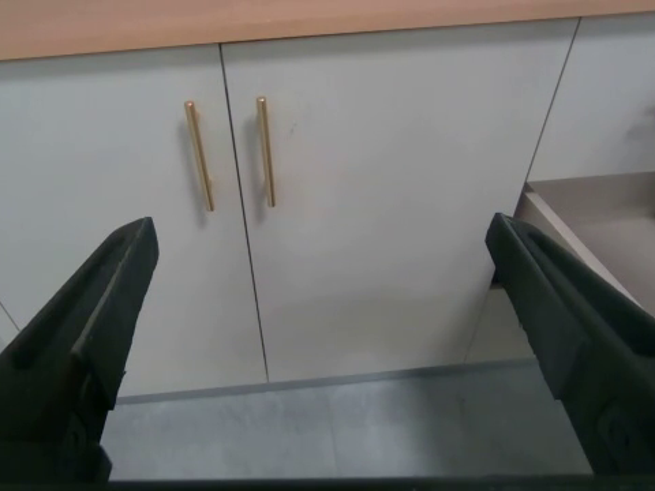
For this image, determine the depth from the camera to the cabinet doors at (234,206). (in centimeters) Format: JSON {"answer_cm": 60.8}
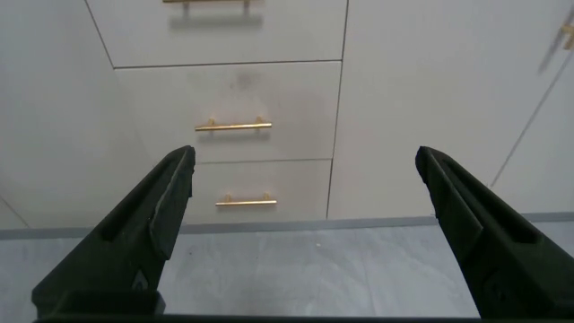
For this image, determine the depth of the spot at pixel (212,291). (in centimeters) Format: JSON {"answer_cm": 73.7}
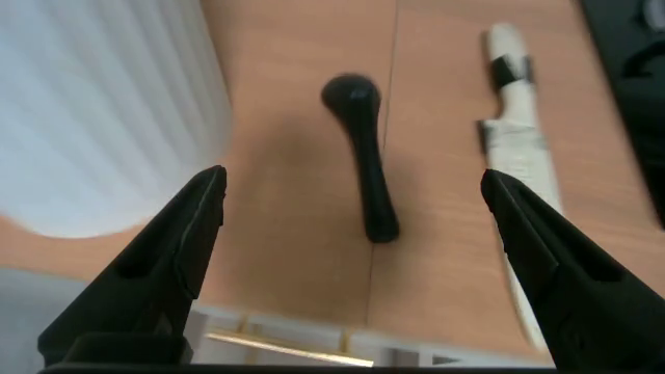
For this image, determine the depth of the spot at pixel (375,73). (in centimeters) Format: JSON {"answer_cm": 35.7}
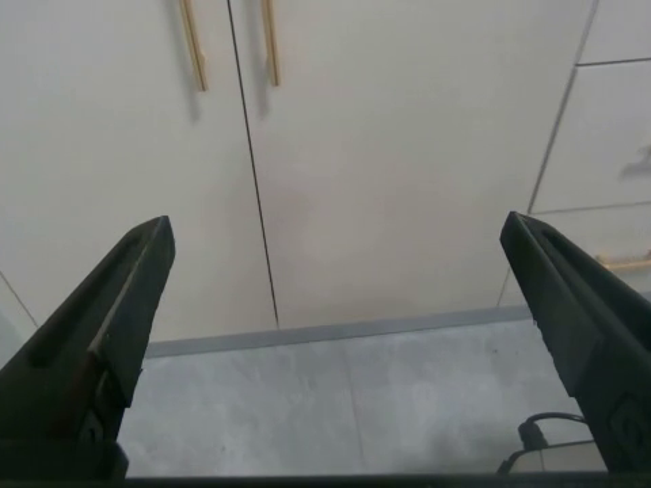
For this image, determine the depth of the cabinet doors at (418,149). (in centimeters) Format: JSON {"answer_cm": 59.6}
